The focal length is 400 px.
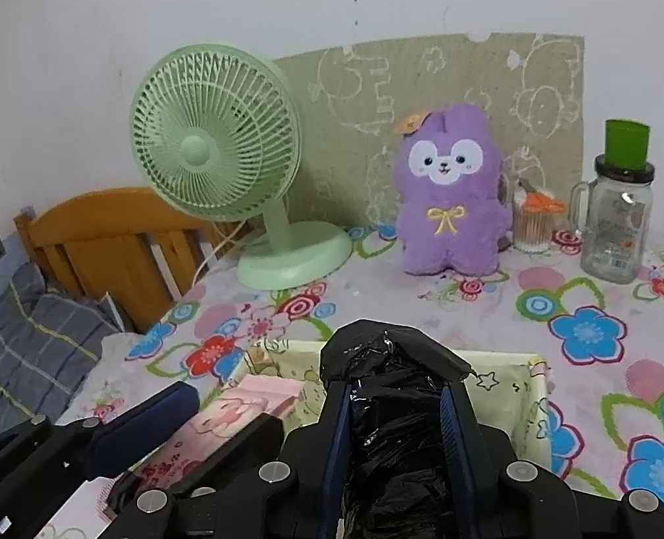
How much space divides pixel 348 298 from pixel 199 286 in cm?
24.8

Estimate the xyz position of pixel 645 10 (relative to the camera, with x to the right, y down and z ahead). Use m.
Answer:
(0.376, -0.346, 0.317)

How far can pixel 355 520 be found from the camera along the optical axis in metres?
0.092

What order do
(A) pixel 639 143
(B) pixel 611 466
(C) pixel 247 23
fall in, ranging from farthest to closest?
(C) pixel 247 23 > (A) pixel 639 143 > (B) pixel 611 466

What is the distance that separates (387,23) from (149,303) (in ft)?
2.704

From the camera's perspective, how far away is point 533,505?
0.192 ft

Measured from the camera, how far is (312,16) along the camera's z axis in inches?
19.65

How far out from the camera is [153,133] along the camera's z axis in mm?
417

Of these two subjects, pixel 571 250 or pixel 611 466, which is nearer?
pixel 611 466

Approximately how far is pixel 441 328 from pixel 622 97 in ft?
1.292

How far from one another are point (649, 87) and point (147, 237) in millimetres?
974

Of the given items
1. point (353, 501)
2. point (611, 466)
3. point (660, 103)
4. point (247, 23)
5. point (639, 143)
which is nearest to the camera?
point (353, 501)

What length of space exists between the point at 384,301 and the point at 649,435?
31.4 centimetres

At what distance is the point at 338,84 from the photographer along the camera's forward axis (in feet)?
1.789

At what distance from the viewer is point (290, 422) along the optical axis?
145mm

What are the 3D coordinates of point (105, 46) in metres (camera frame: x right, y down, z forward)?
(-0.475, -0.449, 0.633)

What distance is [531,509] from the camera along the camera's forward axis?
0.058m

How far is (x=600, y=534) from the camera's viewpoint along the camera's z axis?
5.2 centimetres

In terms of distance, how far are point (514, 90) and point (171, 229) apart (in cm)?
66.4

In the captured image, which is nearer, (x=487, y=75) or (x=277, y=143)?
(x=277, y=143)

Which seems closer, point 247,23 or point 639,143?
point 639,143

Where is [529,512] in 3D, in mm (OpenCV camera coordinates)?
(35, 45, 58)

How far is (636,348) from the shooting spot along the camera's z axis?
30.0 centimetres
